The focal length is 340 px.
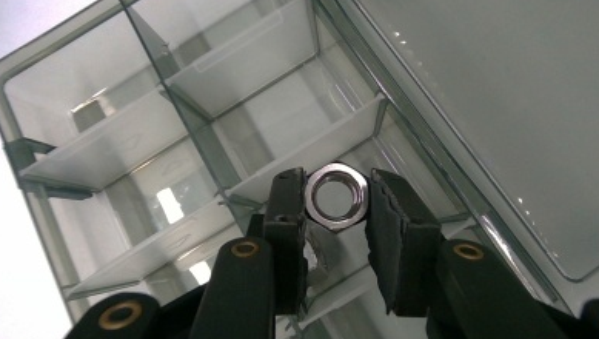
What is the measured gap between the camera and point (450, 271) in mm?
60

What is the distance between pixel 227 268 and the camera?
6.2cm

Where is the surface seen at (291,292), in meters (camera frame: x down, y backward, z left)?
(0.027, -0.075, 0.002)

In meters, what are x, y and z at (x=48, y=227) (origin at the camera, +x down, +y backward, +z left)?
(0.021, -0.122, 0.092)

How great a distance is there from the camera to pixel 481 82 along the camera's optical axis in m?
0.15

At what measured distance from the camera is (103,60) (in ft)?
0.52

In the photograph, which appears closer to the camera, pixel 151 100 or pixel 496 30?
pixel 151 100

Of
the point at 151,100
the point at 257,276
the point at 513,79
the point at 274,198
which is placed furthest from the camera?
the point at 513,79

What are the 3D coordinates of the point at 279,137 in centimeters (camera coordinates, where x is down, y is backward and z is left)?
(-1.5, -15.7, 0.9)

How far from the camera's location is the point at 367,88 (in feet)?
0.51

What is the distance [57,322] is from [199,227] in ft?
0.30

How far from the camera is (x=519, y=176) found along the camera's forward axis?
0.459 ft

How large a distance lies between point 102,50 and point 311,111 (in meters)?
0.10

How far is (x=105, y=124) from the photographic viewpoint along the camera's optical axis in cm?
12.3

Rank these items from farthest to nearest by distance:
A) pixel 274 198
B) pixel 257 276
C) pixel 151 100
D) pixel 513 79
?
pixel 513 79, pixel 151 100, pixel 274 198, pixel 257 276

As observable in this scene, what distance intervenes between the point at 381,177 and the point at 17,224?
0.18 m

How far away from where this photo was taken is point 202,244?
0.496 ft

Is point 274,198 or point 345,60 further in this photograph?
point 345,60

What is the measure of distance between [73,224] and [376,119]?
152 millimetres

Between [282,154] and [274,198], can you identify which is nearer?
[274,198]

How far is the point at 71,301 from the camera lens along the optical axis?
11.2 cm

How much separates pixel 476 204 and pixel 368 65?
61 millimetres

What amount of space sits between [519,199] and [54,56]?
20.5cm
